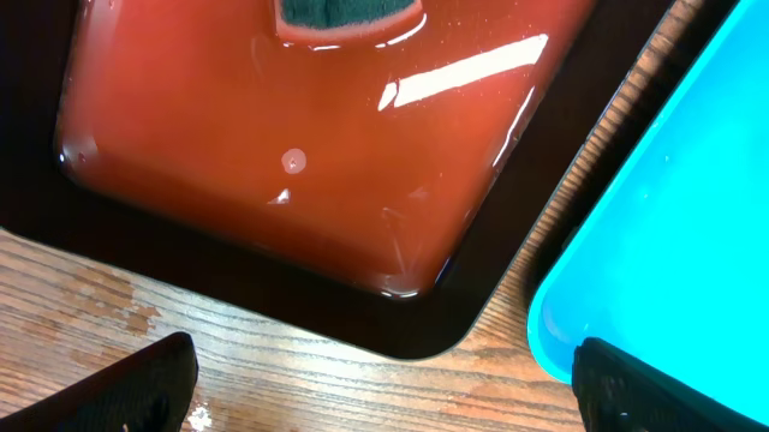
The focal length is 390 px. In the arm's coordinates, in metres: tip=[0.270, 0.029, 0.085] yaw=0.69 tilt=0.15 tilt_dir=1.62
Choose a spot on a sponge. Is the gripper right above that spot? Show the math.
Sponge: pixel (316, 22)
Going straight down, the gripper lands at: (367, 226)
Error right in the image ≈ -0.019 m
Error up in the image ≈ 0.084 m
Image right, in the arm's axes = (cos(yaw), sin(yaw)) = (cos(0.69), sin(0.69)) = (0.771, 0.637)
Image up, in the arm's axes = (-sin(yaw), cos(yaw)) = (-0.637, 0.771)
Move = error right × image right + error up × image up = -0.019 × (0.771, 0.637) + 0.084 × (-0.637, 0.771) = (-0.068, 0.053) m
Goal = tip + move = (0.270, 0.029) + (-0.068, 0.053) = (0.202, 0.082) m
Length of the move = √((-0.068)² + 0.053²) = 0.086 m
Lined up (within 0.02 m)? 0.086 ≥ 0.02, so no
